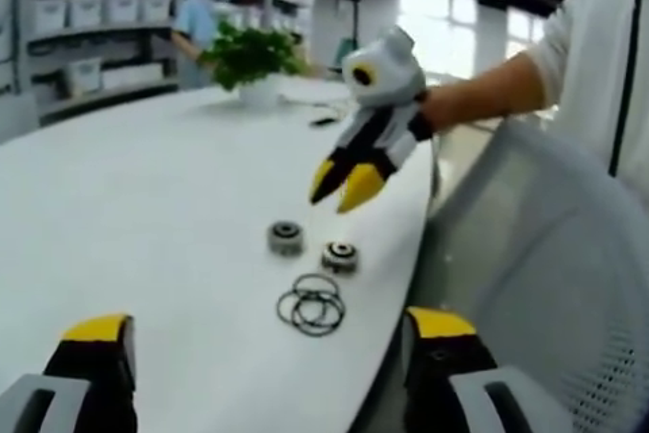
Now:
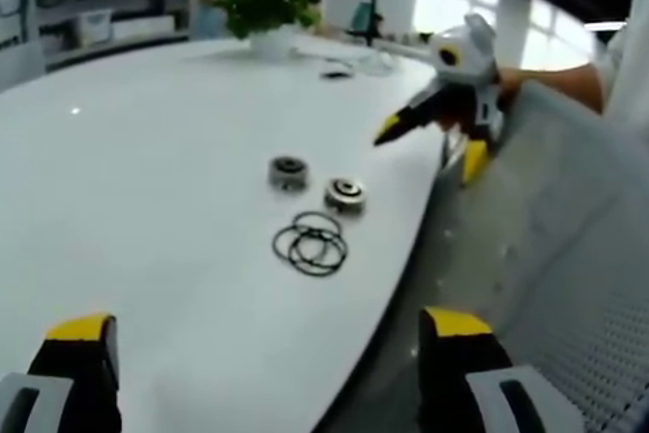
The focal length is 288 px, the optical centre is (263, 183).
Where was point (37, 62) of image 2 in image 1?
[31, 114]
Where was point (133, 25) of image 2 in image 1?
[122, 73]
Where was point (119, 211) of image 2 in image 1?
[129, 284]
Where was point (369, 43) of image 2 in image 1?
hidden
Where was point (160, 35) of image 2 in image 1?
[149, 84]
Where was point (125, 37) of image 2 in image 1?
[115, 86]
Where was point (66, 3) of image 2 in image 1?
[57, 51]
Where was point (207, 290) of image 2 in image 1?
[220, 356]
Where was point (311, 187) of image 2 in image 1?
[308, 250]
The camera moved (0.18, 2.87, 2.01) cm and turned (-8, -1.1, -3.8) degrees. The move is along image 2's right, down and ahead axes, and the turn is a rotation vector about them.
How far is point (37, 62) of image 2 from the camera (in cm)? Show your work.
Same point in image 1: (31, 114)
Lens distortion: too large to triangulate
Depth by eye ≈ 85.3 cm
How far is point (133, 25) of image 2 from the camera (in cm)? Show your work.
Same point in image 1: (122, 73)
Lens distortion: too large to triangulate
Depth by eye ≈ 211.2 cm
